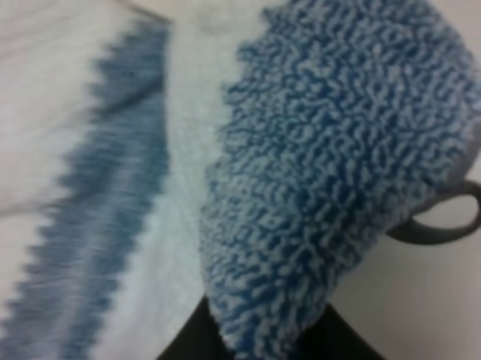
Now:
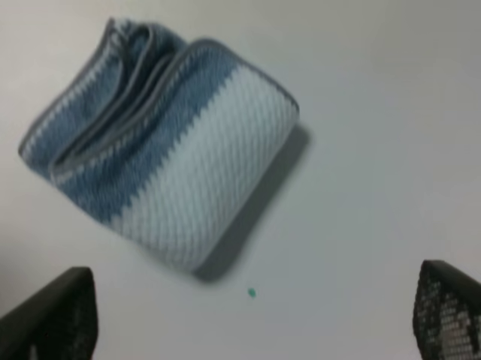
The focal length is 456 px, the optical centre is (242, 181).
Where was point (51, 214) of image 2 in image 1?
out of view
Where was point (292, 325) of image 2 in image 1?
out of view
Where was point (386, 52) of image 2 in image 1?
out of view
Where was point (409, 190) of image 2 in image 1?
out of view
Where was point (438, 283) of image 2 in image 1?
on the gripper
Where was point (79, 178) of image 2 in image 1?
out of view
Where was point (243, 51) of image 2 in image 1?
out of view
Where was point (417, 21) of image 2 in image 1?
out of view
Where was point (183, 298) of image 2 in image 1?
out of view
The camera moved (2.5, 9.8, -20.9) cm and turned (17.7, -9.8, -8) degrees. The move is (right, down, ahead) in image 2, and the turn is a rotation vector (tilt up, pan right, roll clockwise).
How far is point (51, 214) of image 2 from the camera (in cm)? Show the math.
Match in image 1: out of view, so can't triangulate
Depth by eye ≈ 41.7 cm
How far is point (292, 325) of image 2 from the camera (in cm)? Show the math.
Match in image 1: out of view, so can't triangulate
Depth by eye ≈ 41.7 cm
